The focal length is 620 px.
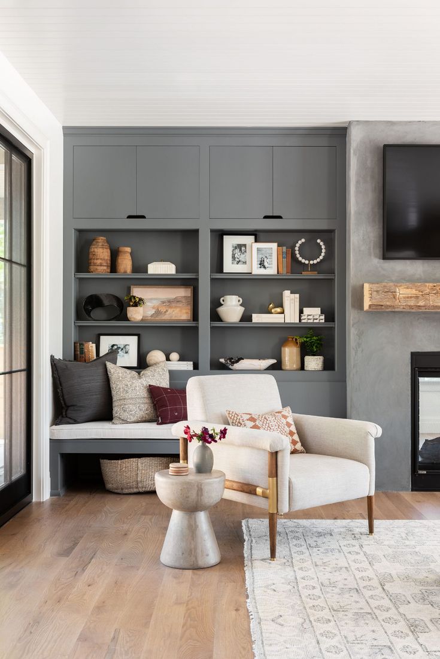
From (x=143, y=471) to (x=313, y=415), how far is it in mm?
1356

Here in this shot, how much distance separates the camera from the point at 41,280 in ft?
14.3

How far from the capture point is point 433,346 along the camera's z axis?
4680 mm

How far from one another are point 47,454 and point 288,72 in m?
3.01

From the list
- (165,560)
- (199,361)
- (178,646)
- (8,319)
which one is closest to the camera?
(178,646)

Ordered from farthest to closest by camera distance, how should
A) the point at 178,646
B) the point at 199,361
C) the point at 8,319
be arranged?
the point at 199,361
the point at 8,319
the point at 178,646

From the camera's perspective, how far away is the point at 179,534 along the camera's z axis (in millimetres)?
3006

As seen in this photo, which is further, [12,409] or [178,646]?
[12,409]

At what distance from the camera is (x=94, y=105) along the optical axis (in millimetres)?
4438

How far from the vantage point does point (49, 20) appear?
3230mm

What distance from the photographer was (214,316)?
517cm

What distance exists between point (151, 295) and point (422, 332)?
2.15m

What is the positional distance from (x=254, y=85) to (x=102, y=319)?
2.18m

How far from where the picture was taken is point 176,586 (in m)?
2.77

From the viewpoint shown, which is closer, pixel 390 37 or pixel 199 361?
pixel 390 37

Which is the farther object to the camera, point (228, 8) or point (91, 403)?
point (91, 403)

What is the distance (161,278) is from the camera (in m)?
5.08

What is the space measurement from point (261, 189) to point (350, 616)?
3319 mm

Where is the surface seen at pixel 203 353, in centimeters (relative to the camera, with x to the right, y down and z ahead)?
(-13, 19, 489)

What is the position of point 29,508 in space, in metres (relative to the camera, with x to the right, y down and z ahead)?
(-1.26, 1.19, 4.14)

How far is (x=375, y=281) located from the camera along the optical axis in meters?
4.69

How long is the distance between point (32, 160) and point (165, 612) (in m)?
3.17

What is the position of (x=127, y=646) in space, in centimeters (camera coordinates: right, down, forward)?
(-33, 113, 222)
